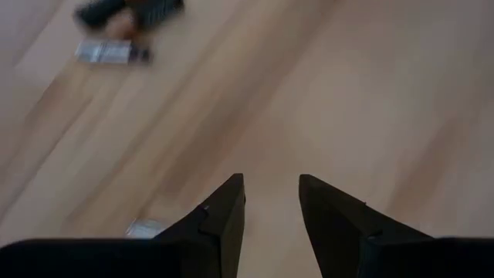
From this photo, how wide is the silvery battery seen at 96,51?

14 mm.

